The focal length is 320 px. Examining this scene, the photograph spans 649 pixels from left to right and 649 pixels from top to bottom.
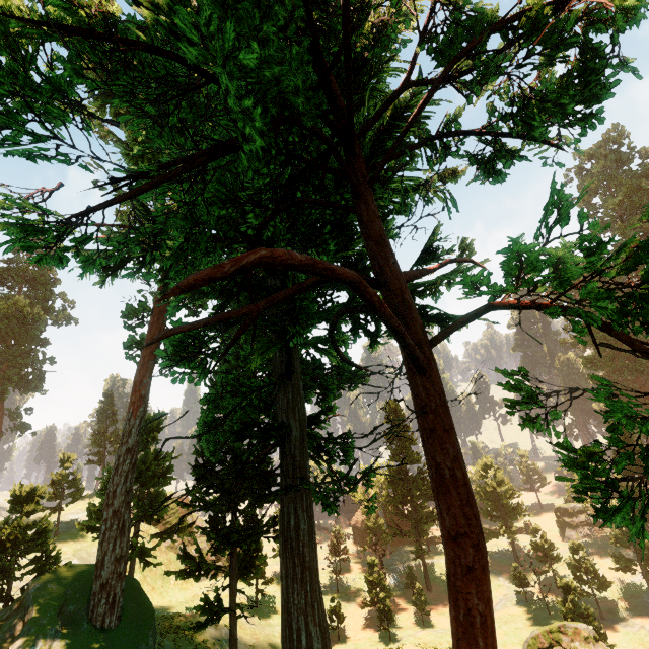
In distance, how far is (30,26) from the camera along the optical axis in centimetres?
271

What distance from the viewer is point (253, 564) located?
2417 centimetres

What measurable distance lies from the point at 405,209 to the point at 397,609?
45282mm

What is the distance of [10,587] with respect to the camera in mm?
18781

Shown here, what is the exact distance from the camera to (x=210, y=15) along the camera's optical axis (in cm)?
243

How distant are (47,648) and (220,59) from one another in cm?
2523

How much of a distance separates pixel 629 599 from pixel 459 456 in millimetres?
47620

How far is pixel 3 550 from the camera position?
18.6 meters

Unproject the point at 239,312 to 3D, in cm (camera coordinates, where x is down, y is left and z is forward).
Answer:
(-14, 99, 379)

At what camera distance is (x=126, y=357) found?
28359 millimetres

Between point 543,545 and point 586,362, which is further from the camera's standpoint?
point 586,362

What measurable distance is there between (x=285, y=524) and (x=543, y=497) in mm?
90484

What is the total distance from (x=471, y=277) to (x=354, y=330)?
15.4m

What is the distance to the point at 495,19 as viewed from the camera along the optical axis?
177 inches

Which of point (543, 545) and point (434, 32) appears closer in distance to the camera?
point (434, 32)

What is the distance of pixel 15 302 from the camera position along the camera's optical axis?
140 feet

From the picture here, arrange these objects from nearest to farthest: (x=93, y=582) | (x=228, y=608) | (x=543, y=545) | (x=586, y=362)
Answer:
(x=93, y=582)
(x=228, y=608)
(x=543, y=545)
(x=586, y=362)

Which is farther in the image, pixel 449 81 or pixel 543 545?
pixel 543 545

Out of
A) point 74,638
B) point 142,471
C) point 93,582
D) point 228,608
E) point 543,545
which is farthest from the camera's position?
point 543,545

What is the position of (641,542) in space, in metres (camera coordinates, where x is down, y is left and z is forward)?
(2.09, -3.04, 3.12)

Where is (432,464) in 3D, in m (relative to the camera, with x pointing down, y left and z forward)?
(1.68, -1.29, 3.88)

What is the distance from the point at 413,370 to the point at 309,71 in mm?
3935

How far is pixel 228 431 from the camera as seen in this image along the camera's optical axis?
61.9 feet
